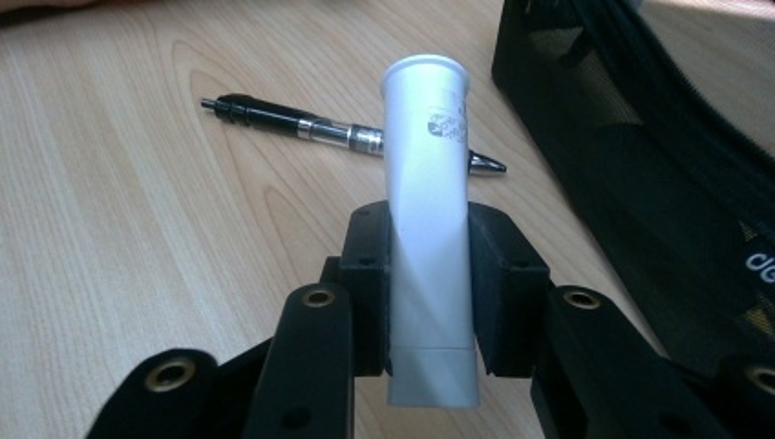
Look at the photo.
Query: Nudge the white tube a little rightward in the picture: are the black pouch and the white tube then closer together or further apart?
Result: Closer together.
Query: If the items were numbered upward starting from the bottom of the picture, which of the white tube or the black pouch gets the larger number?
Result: The white tube.
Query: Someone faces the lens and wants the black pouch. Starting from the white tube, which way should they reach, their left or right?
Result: Left.
